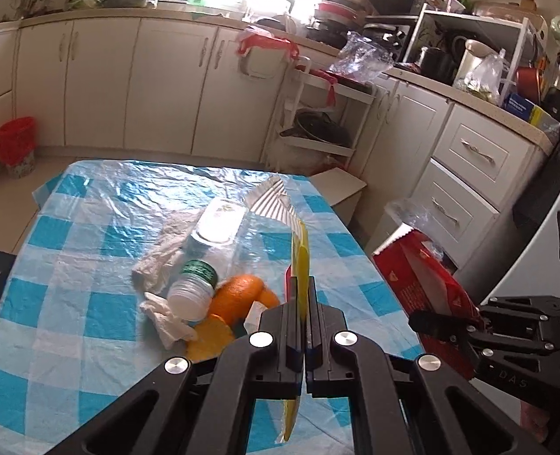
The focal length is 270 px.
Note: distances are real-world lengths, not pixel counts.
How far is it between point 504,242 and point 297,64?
1.08 metres

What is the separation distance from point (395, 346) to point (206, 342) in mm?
212

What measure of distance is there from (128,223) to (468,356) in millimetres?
394

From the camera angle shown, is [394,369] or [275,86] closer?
[394,369]

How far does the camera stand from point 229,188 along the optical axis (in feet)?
1.53

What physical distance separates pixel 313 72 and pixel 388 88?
342 millimetres

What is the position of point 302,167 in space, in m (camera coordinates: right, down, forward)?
(0.107, -0.283, 1.261)

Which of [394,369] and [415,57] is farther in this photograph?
[415,57]

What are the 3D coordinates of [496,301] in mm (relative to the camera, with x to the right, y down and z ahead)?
(173, 62, 161)

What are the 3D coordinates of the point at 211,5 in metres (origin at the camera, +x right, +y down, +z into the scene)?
(-0.452, -1.367, 1.223)

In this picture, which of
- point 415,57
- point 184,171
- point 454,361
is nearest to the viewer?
point 454,361

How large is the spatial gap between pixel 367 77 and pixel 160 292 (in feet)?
3.80

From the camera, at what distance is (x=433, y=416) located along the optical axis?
0.05 meters

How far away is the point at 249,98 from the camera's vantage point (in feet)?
3.91

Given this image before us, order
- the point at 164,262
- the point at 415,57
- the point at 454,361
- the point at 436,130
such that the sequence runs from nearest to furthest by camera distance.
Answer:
the point at 454,361, the point at 164,262, the point at 436,130, the point at 415,57

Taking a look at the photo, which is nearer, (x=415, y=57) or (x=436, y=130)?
(x=436, y=130)

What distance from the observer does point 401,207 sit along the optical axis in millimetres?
852

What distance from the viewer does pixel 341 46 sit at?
1.34 metres

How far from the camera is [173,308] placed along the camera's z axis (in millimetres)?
227

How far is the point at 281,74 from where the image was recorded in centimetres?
114.5

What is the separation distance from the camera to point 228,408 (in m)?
0.05

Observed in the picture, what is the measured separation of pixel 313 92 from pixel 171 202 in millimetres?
1040

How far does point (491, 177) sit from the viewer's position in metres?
0.59
